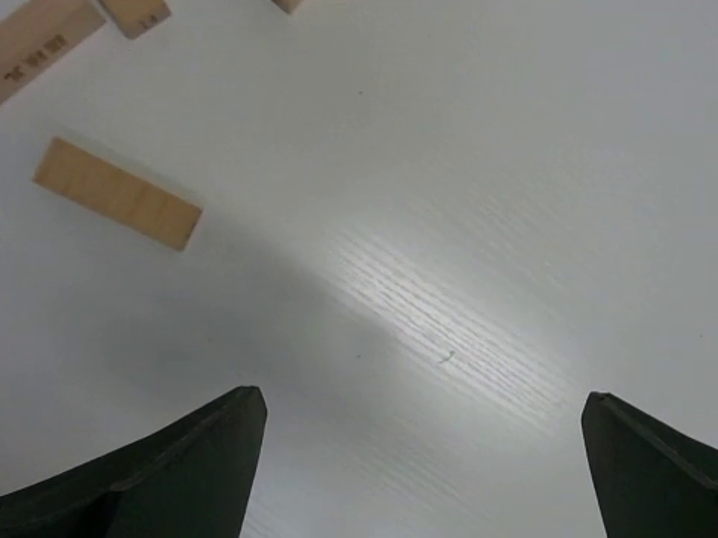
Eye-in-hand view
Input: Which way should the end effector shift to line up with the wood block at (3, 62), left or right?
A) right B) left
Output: B)
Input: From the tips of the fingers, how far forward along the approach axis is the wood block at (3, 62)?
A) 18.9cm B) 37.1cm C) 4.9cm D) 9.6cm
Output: A)
